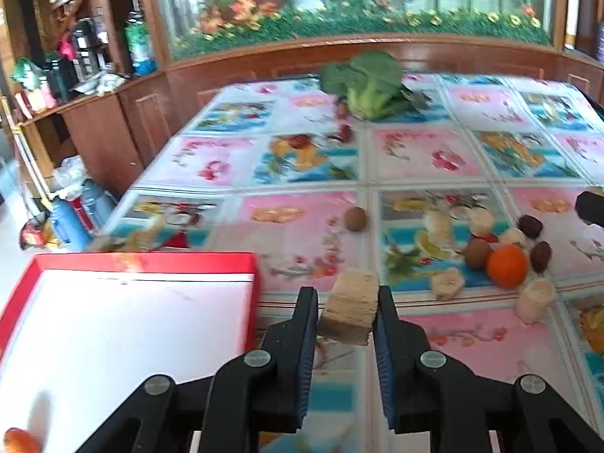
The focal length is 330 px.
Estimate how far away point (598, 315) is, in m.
0.194
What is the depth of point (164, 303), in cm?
22.3
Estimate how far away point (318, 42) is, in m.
1.137
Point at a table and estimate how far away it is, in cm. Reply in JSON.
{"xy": [480, 162], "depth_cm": 36.7}
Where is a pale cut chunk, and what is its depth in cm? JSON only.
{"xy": [350, 313], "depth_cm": 10.5}
